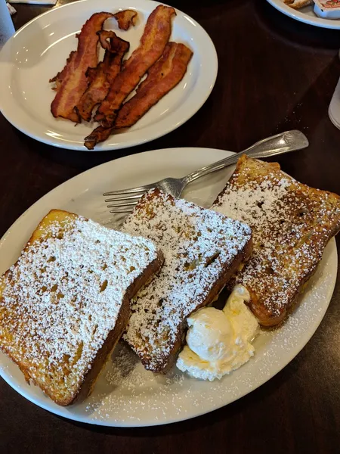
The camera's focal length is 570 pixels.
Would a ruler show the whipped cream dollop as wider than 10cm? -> No
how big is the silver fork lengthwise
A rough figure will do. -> Around 18cm
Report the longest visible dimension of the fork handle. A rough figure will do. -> Around 11cm
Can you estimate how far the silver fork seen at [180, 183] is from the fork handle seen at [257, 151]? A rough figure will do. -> Around 7cm
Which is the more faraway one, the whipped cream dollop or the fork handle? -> The fork handle
